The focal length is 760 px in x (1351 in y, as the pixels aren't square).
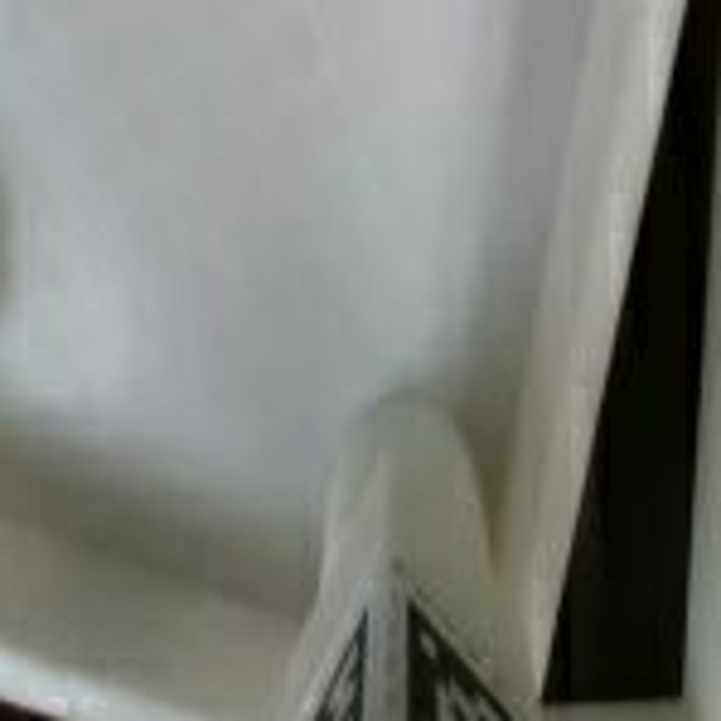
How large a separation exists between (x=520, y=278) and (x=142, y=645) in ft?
0.283

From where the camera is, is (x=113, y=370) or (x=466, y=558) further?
(x=113, y=370)

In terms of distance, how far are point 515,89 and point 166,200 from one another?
0.225 ft

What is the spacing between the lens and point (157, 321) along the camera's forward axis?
0.158m

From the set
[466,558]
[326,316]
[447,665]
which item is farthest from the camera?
[326,316]

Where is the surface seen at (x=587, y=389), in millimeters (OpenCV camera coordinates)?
(40, 3, 132)

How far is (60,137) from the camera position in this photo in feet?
0.496

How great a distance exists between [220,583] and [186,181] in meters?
0.050

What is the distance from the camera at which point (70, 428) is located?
0.164 m

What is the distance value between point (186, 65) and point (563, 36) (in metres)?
0.071

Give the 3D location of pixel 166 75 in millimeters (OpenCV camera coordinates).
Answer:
(-37, -30, 148)

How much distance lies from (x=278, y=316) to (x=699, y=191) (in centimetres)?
8.4

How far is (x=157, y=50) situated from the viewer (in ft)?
0.481

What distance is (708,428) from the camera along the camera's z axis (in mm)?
152

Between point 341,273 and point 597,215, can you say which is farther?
point 341,273

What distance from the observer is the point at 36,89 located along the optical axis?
0.490 ft

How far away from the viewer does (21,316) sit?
6.27 inches

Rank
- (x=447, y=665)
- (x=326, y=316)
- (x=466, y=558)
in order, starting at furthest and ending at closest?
(x=326, y=316) → (x=466, y=558) → (x=447, y=665)

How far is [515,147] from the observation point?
14.6 cm

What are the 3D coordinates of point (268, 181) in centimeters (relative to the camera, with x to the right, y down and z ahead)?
(-1.8, -2.0, 15.1)

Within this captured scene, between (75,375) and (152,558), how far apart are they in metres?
0.028

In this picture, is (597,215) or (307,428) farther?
(307,428)

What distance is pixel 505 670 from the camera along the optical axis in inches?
4.79
